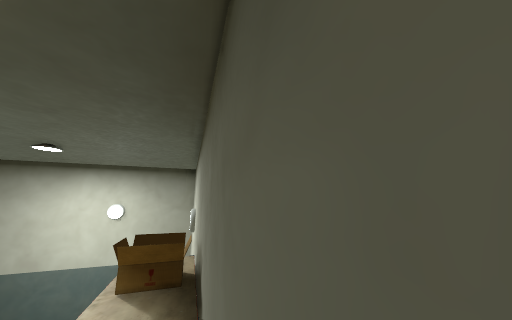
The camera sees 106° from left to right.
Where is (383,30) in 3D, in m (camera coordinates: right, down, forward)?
(0.049, -0.050, 0.074)

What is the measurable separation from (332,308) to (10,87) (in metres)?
1.629

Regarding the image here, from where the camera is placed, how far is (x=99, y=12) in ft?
1.902

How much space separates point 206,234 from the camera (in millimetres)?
722

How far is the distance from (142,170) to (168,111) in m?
2.800

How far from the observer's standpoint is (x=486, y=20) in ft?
0.156

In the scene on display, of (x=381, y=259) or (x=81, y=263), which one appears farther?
(x=81, y=263)

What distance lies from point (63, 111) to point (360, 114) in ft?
5.838

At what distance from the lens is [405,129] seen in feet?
0.210

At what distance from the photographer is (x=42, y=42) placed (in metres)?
0.695

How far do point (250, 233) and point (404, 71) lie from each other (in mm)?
195

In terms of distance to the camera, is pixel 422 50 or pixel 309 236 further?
pixel 309 236

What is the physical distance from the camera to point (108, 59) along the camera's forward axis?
77.8 centimetres

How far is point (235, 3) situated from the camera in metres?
0.432

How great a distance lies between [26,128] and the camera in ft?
5.205

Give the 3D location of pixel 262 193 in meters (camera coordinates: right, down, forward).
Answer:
(0.006, 0.033, 0.188)

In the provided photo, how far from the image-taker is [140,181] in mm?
3505

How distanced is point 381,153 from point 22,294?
4.760 m

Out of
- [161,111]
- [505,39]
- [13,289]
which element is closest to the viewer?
[505,39]

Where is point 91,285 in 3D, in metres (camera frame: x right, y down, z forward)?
(-2.581, 1.969, 3.036)

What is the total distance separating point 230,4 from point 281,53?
0.481m

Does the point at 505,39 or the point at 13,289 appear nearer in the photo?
the point at 505,39

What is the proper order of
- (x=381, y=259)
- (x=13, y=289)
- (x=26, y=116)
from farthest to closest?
(x=13, y=289)
(x=26, y=116)
(x=381, y=259)
